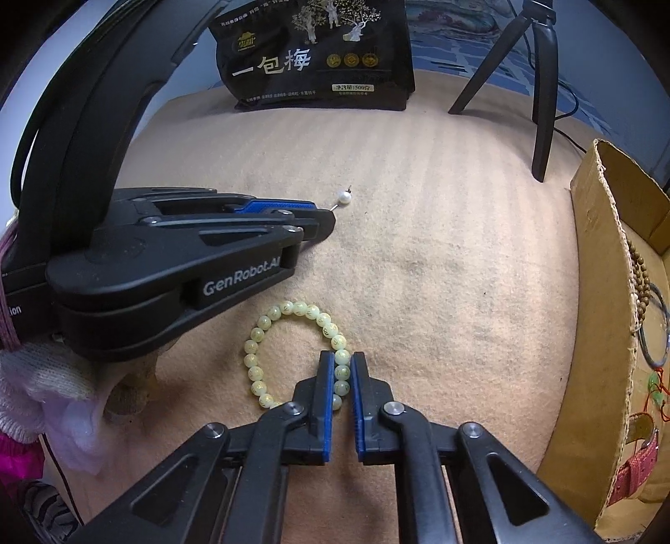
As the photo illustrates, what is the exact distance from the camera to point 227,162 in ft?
0.715

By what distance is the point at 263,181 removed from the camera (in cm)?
19.3

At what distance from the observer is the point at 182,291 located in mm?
54

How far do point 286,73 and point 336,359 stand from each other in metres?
0.311

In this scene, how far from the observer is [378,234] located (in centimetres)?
15.3

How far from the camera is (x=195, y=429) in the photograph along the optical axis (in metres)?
0.118

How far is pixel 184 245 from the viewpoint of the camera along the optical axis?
5.6 cm

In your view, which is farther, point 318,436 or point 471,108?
point 471,108

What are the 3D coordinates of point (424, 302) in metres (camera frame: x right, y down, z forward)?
(0.046, 0.006, 0.131)

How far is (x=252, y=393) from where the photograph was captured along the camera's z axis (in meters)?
0.124

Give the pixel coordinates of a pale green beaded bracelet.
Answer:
(268, 322)

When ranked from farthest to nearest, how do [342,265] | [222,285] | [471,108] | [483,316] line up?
1. [471,108]
2. [342,265]
3. [483,316]
4. [222,285]

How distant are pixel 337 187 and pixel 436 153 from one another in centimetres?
9.2

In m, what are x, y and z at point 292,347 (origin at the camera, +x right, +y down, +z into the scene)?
(-0.023, 0.030, 0.132)

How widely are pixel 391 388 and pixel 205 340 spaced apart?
0.364ft

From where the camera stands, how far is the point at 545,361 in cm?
10.4

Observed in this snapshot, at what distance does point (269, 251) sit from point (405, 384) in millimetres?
87

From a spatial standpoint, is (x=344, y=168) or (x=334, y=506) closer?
(x=334, y=506)
